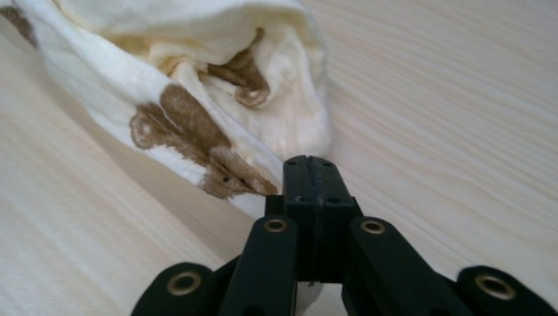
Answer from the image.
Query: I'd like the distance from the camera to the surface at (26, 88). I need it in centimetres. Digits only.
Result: 17.2
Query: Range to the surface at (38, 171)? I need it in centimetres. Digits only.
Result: 14.9
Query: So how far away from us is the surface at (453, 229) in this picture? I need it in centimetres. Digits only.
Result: 15.7
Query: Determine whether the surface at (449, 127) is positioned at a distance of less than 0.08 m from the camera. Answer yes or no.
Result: no
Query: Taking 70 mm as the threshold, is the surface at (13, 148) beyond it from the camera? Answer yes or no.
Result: yes
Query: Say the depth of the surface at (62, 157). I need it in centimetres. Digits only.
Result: 15.4
